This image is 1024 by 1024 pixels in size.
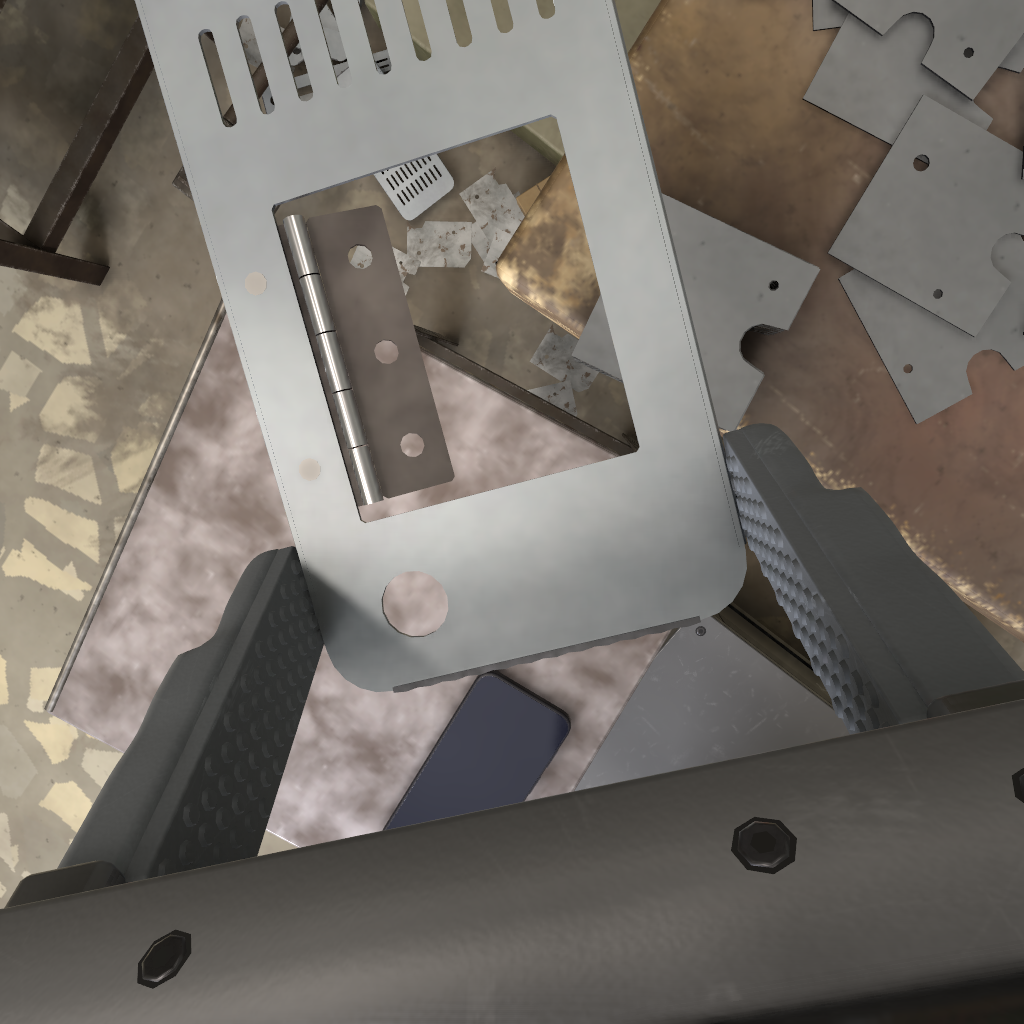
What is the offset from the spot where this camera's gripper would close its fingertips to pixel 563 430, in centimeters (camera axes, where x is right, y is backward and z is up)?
(3.0, -30.4, 5.3)

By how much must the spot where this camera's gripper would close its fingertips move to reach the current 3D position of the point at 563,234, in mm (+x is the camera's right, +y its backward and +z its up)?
(21, -161, 118)

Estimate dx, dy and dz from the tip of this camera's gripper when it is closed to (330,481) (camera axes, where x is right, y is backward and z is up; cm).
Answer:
(-3.6, 0.4, 1.0)

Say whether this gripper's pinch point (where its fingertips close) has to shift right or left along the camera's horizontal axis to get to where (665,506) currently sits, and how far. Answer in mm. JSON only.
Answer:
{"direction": "right", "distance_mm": 28}

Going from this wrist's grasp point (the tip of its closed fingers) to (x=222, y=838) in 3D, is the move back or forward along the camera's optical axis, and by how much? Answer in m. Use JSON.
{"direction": "back", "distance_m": 0.047}

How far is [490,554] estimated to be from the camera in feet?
0.487

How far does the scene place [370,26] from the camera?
1020 mm

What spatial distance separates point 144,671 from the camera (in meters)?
0.509

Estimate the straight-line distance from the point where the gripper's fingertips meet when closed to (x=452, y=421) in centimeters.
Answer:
31.6

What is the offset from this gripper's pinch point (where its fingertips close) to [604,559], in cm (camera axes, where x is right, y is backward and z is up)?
(1.7, 0.8, -0.5)

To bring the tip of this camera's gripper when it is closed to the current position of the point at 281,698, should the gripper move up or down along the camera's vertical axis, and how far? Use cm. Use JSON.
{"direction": "down", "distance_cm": 2.9}

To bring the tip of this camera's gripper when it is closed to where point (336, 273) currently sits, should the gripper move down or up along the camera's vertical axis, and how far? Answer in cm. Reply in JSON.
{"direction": "up", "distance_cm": 5.0}

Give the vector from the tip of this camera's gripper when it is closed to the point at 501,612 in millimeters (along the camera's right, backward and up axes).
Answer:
(-2, 5, -16)

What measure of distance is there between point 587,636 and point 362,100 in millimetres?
109

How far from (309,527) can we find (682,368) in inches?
3.08

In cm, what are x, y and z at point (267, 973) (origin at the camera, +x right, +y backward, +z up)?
(-1.9, -6.1, -3.7)

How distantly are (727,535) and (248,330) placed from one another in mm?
100

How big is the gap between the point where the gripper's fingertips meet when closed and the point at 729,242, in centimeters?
18.0

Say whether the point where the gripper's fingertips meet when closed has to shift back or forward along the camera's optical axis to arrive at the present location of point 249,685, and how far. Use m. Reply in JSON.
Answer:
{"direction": "back", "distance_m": 0.031}

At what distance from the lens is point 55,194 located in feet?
3.129
